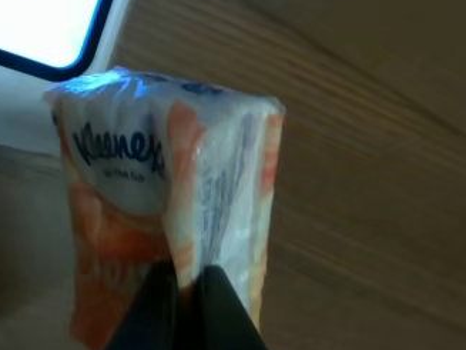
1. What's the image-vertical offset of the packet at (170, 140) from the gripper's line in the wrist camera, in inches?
up: 1.2
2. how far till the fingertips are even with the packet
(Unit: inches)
0.2
